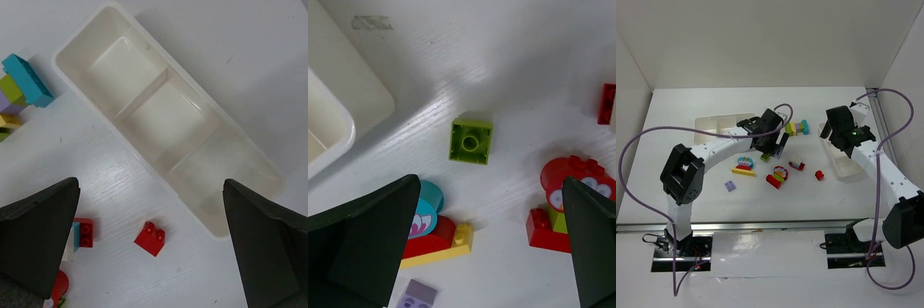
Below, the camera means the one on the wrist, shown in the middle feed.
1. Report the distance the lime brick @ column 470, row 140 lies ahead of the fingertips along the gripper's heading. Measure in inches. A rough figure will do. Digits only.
2
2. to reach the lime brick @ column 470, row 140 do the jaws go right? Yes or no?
No
